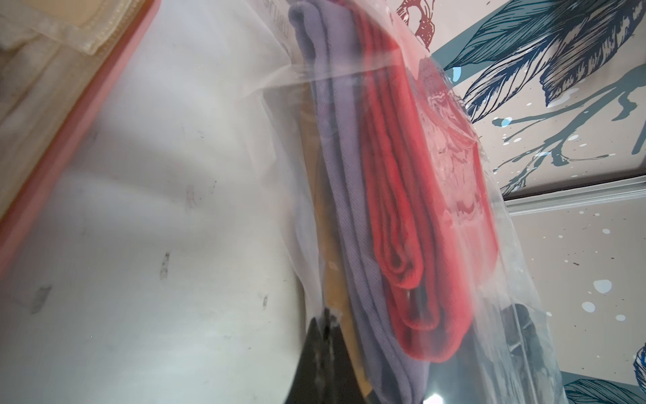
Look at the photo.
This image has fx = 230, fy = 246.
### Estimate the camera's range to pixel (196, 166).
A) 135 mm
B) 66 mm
A)

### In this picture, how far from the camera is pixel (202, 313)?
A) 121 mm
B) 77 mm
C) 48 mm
A)

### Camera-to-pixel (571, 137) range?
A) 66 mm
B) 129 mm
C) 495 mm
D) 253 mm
C)

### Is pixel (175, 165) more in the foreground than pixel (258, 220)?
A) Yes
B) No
A)

